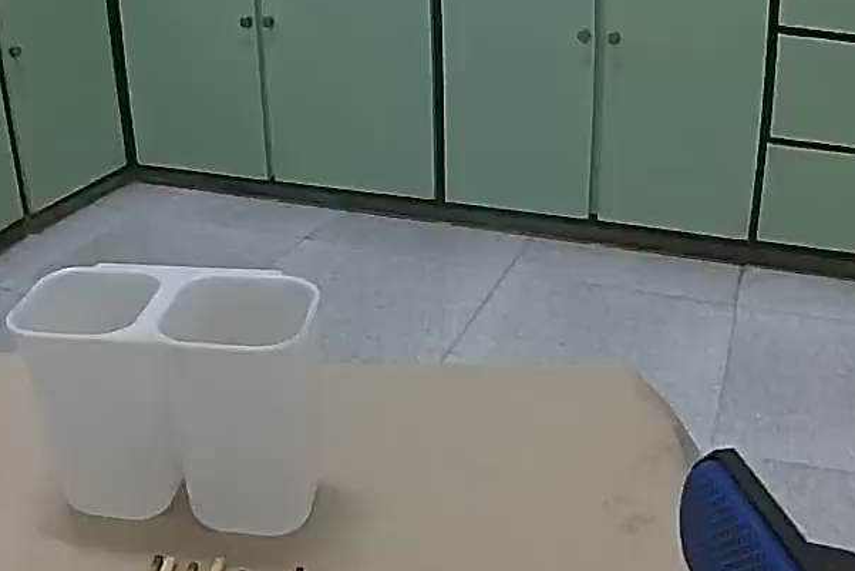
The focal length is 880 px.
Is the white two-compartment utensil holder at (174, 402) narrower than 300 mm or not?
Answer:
Yes.
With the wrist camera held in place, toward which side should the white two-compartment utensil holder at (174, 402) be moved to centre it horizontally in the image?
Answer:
Right.
